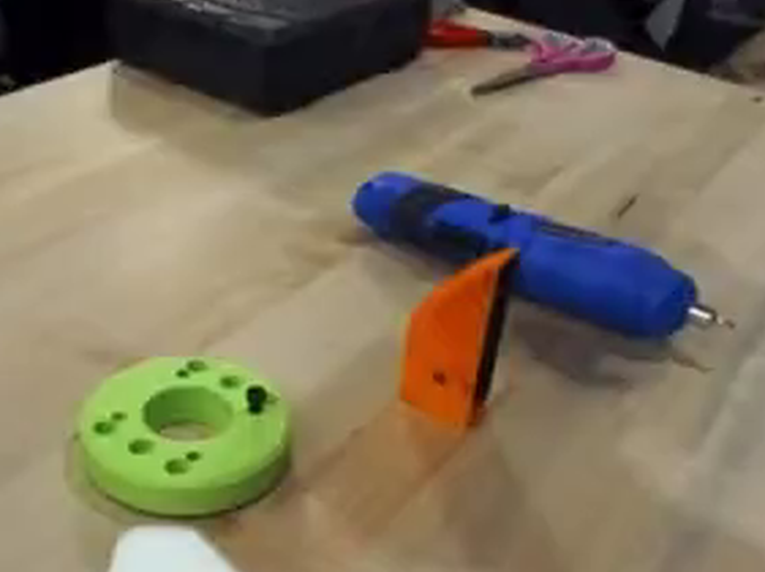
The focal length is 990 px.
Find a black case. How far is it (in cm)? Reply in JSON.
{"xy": [270, 31], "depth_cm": 70.3}
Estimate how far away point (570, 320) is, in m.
0.552
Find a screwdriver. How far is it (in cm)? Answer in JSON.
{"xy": [592, 276], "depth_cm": 52.4}
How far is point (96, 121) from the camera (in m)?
0.693
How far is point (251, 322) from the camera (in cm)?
51.4
